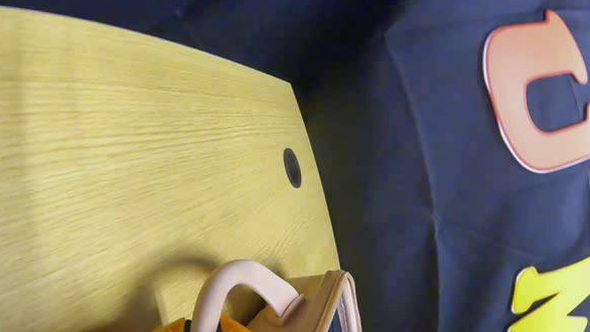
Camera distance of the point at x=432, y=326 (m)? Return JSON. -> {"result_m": 0.493}
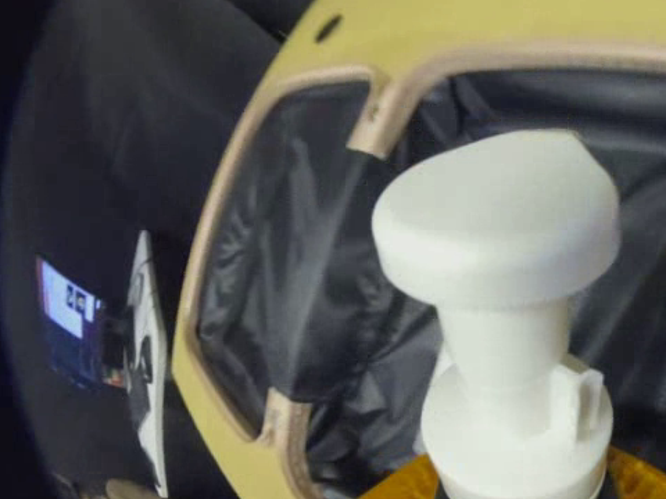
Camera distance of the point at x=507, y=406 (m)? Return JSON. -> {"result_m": 0.071}
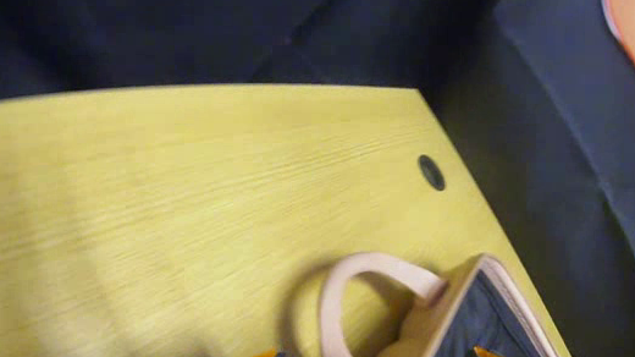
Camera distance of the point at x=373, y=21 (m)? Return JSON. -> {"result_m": 0.564}
